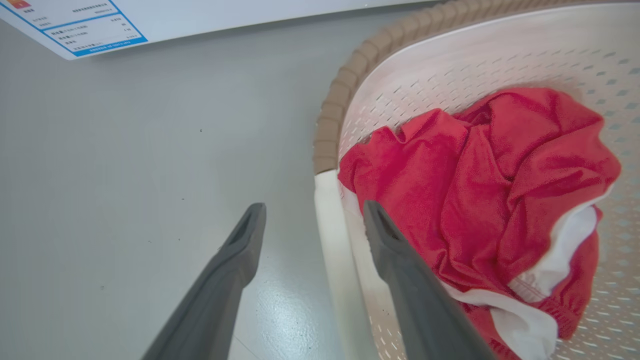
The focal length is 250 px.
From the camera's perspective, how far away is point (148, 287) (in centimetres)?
22.1

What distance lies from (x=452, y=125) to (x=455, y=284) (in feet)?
0.425

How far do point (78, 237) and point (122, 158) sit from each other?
0.083m

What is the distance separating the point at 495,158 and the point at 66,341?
41.0 centimetres

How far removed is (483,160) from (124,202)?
31.2 centimetres

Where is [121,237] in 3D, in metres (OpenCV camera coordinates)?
(-0.182, 0.044, 0.221)

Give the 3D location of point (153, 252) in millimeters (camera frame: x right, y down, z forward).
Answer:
(-152, 57, 222)

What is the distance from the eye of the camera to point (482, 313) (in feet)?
0.558

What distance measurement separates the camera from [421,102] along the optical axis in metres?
0.183

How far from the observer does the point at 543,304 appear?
16.3cm

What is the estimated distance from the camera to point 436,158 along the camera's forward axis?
0.210 m

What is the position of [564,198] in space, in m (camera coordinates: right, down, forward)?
(0.165, 0.005, 0.159)

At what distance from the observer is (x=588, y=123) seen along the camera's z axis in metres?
0.171

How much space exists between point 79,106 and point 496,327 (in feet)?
1.283

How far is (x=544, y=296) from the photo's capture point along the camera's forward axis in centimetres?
16.3

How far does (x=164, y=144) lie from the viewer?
226 millimetres

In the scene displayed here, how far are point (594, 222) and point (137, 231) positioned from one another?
0.354m

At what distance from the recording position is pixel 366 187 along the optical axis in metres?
0.210
